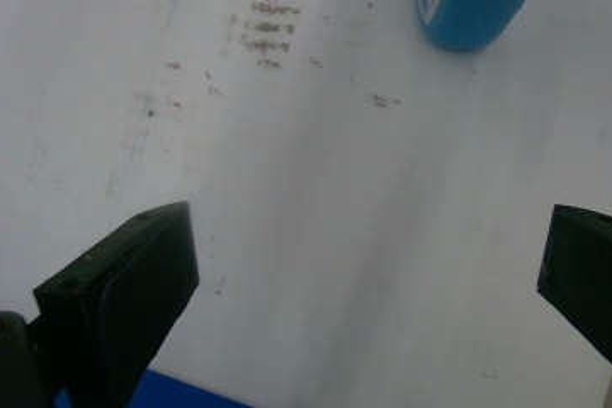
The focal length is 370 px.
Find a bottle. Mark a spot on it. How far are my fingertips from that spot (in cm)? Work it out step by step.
Where the fingertips would meet: pixel (363, 225), depth: about 11.2 cm
Bottle: pixel (463, 22), depth: about 17.3 cm
Forward = object depth - fingertip depth = 17.3 - 11.2 = 6.1 cm
Right of the fingertips: about 5.3 cm
Down from the fingertips: about -9.2 cm
Total distance = sqrt(forward^2 + right^2 + down^2) = sqrt(6.1^2 + 5.3^2 + (-9.2)^2) = 12.2 cm
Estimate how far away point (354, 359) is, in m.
0.20
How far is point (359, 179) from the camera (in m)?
0.21
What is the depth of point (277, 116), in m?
0.21
